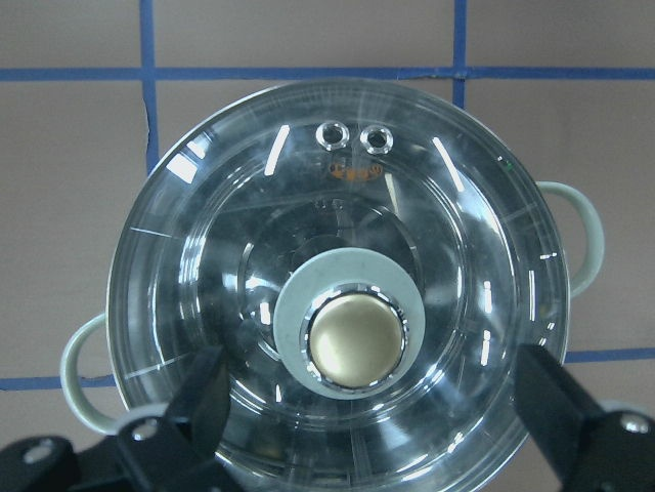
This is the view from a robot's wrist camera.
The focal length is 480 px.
Input: Hey, is the round knob at pixel (355, 332) within 45 millimetres of your fingertips right now? Reply YES or NO.
Output: YES
